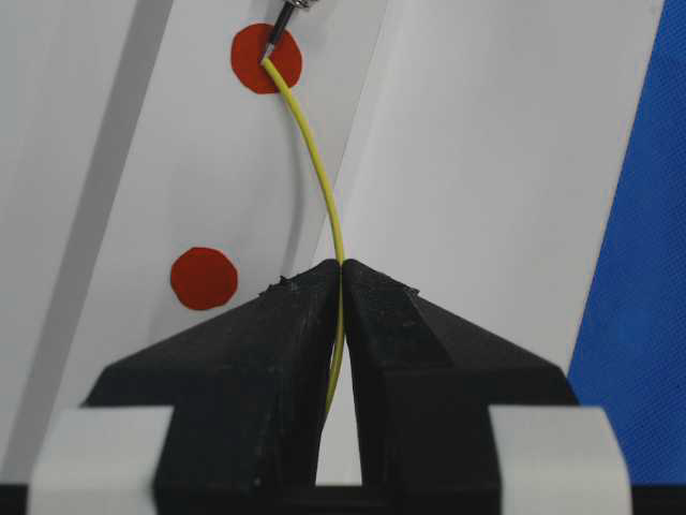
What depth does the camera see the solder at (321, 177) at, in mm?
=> 172 millimeters
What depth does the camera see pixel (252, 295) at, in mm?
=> 172 millimeters
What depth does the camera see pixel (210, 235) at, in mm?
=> 169 millimeters
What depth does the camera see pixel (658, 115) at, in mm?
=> 213 millimeters
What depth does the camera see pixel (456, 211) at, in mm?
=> 203 millimeters
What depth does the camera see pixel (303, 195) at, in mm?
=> 172 millimeters
